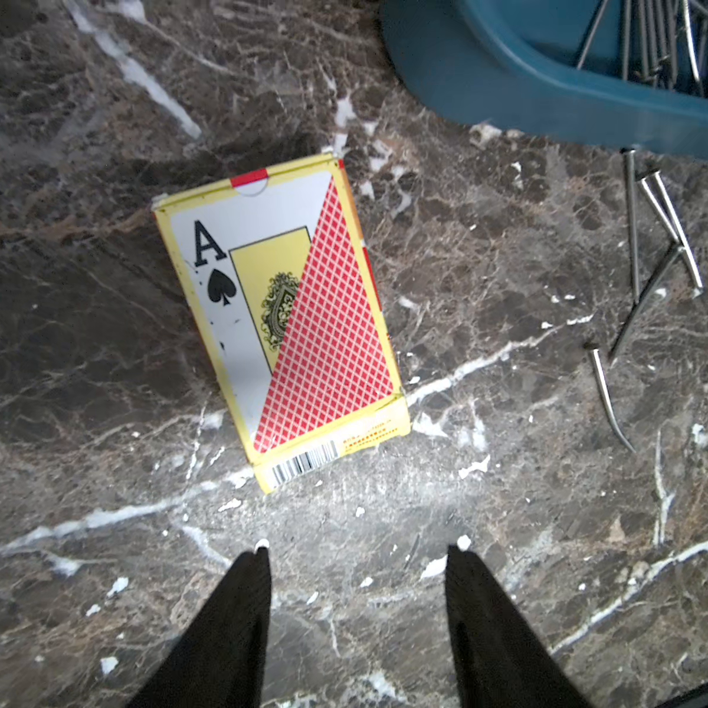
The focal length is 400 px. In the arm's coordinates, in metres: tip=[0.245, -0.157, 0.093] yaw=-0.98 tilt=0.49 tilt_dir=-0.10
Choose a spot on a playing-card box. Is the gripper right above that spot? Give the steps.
Playing-card box: at (261, 234)
Where the gripper would land: (309, 469)
Offset right in the picture ≈ -0.016 m
Offset up in the picture ≈ 0.082 m
Picture right, in the arm's axes = (cos(yaw), sin(yaw)) = (cos(-0.98), sin(-0.98)) = (0.557, -0.830)
Picture up, in the arm's axes = (-sin(yaw), cos(yaw)) = (0.830, 0.557)
Move = offset right × picture right + offset up × picture up = -0.016 × (0.557, -0.830) + 0.082 × (0.830, 0.557) = (0.059, 0.059) m
Goal = tip + move = (0.245, -0.157) + (0.059, 0.059) = (0.304, -0.098) m
Length of the move = √(0.059² + 0.059²) = 0.083 m
Lined up (within 0.02 m)? 0.083 ≥ 0.02, so no
